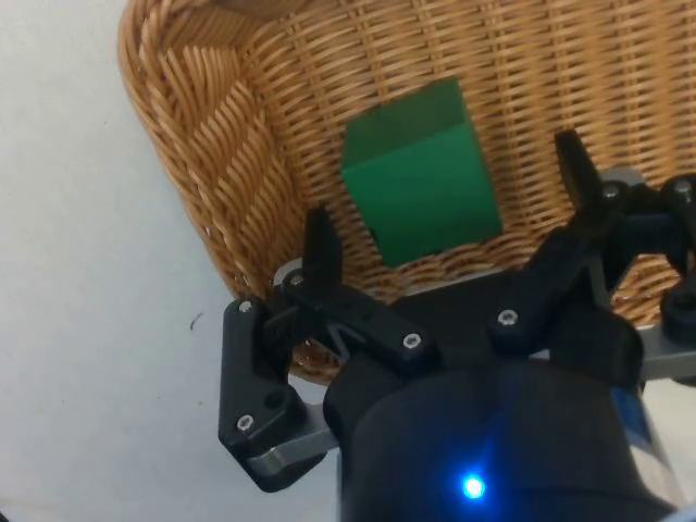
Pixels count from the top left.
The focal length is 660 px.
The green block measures 2.0 in across.
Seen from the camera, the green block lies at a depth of 9.8 in.
